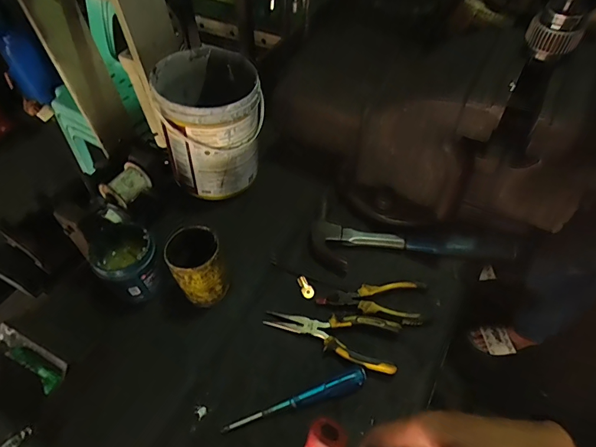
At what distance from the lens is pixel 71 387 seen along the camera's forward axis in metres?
0.48

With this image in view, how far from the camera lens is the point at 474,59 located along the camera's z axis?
0.65m

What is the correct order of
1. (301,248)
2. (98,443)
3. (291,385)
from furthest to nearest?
(301,248), (291,385), (98,443)

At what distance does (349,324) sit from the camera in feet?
1.91

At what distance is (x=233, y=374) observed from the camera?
0.57 meters

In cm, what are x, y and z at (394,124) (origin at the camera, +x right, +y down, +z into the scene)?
(14.5, -15.0, 59.9)

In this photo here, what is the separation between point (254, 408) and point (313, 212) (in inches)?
13.07

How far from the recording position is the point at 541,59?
520 millimetres

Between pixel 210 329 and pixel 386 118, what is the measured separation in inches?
16.38

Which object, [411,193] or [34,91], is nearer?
[411,193]

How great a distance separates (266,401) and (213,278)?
7.24 inches

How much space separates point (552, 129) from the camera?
46.6 centimetres

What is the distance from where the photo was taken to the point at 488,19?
2.695 ft

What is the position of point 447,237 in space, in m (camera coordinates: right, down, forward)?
(0.251, 0.024, 0.670)

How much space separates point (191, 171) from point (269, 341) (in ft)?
1.07

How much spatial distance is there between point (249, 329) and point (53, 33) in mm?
826

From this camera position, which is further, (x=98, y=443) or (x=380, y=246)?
(x=380, y=246)

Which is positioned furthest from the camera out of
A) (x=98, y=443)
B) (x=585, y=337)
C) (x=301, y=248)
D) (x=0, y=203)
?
(x=0, y=203)

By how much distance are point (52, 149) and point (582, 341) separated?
285.1cm

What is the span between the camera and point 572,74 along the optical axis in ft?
1.81

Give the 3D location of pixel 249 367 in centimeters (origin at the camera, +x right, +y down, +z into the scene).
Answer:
(-7.0, 20.8, 57.2)

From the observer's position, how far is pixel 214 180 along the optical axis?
712mm

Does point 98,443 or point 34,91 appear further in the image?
point 34,91
